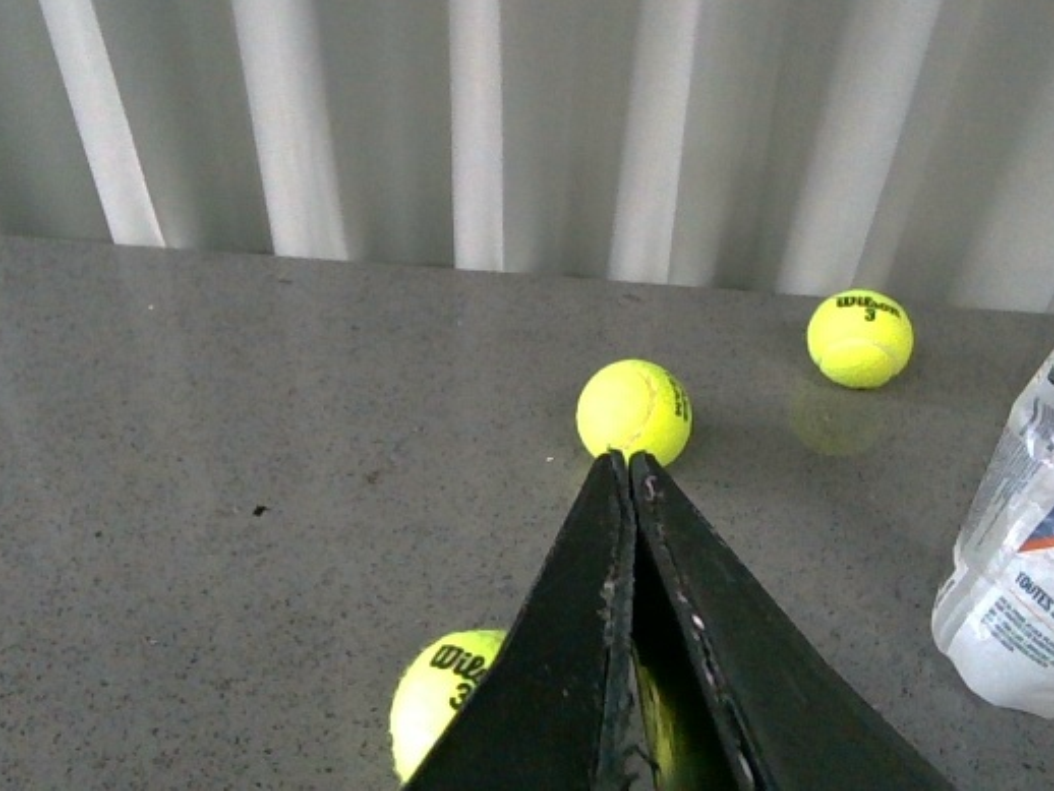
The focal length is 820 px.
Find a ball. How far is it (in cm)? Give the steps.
Pixel: (631, 409)
Opposite edges: (578, 401), (690, 418)
Apparent span = √((690 - 578)² + (418 - 401)²) = 113 px
True span ≈ 6.5 cm
Distance from the camera = focal length · true span / apparent span = 820 · 6.5 / 113 = 47.2 cm
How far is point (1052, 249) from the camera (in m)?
0.638
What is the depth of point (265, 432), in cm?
50.0
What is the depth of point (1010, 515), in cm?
33.9
